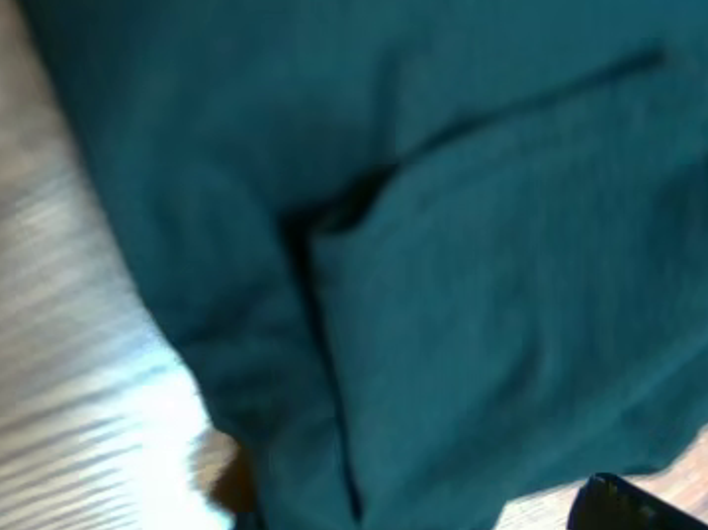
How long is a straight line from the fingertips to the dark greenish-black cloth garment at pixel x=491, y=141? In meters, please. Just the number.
0.135
